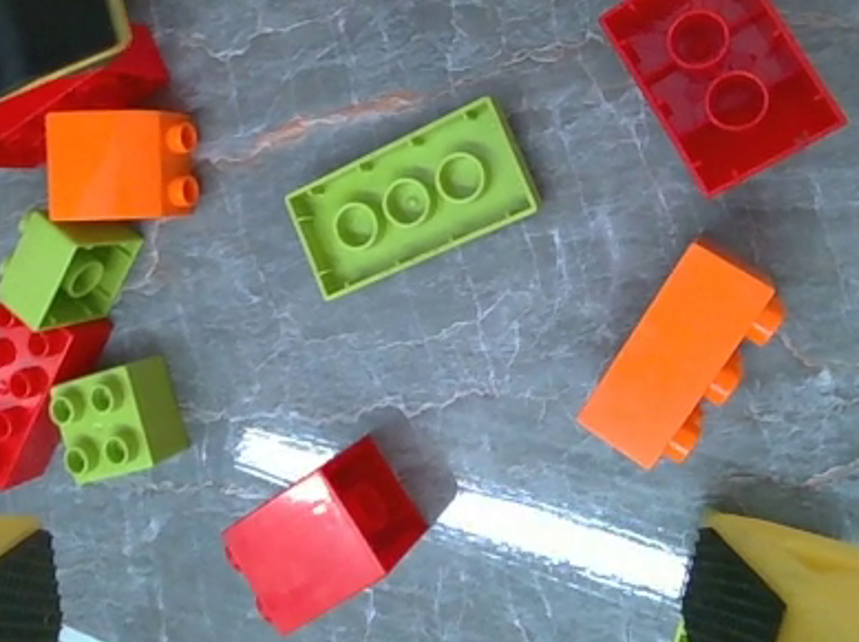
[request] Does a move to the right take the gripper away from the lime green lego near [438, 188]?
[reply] No.
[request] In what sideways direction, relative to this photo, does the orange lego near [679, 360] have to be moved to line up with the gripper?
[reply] left
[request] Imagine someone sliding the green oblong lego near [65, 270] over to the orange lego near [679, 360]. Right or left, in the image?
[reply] right
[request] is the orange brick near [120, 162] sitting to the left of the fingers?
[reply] Yes.
